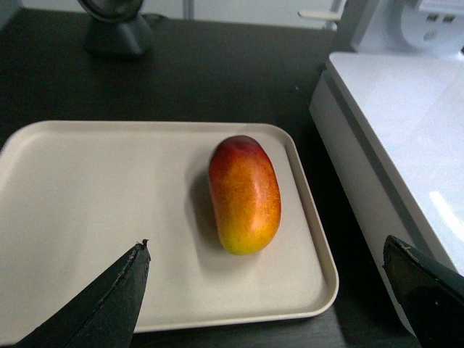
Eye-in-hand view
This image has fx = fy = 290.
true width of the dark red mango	2.2 inches.
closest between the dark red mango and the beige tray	The dark red mango.
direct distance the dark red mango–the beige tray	6.2 inches.
